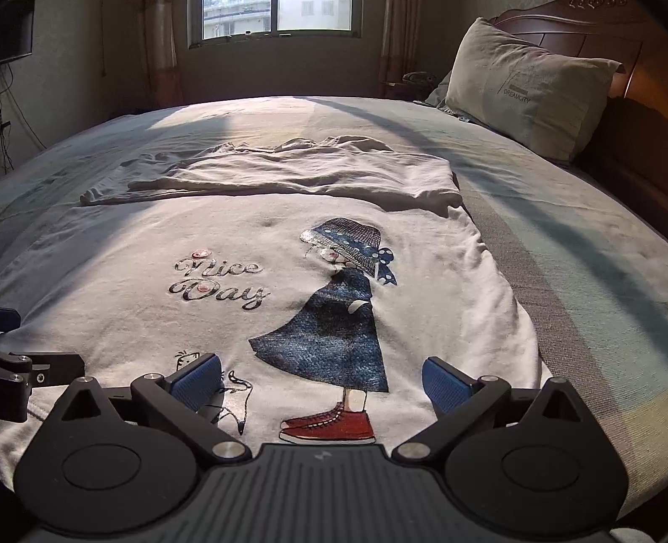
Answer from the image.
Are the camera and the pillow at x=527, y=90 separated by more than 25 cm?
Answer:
yep
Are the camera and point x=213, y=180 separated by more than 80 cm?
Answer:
nope
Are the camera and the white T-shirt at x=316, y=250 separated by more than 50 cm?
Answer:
nope
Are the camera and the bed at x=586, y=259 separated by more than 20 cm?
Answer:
yep
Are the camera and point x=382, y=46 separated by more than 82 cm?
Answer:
yep
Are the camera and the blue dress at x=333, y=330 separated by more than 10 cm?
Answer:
yep
